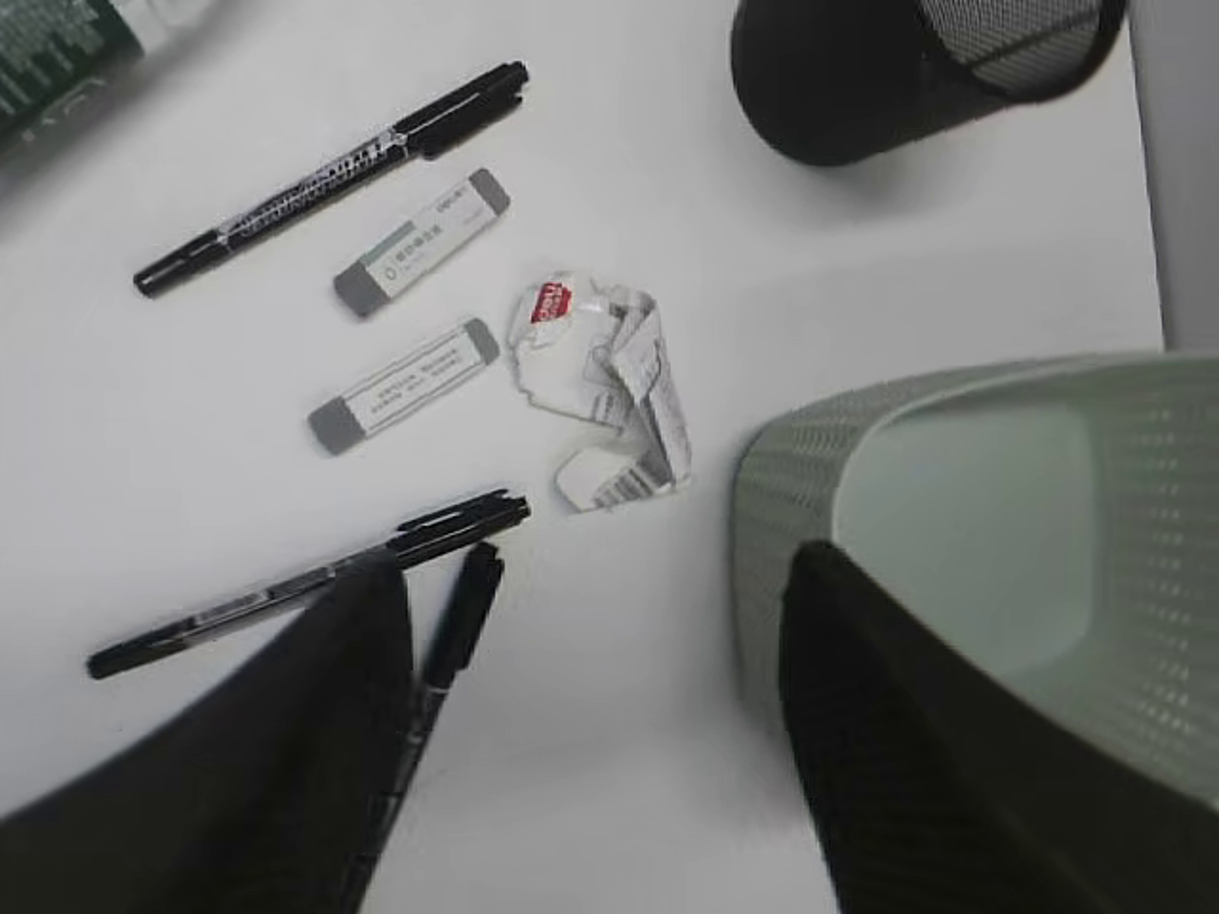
[request] Along its longest axis, how long is the eraser located at <429, 238>? Answer in a sentence.
[reply] In real life, the eraser located at <429, 238> is about 0.064 meters long.
[request] will need to grip the eraser located at <429, 238>, how wide is it
Answer in a sentence.
[reply] The true width of the eraser located at <429, 238> is 0.016 meters.
[request] Please estimate how far the black pen located at <425, 134> lies from the pen holder located at <844, 80>. Answer in a sentence.
[reply] The 3D distance between the black pen located at <425, 134> and the pen holder located at <844, 80> comes to 0.136 meters.
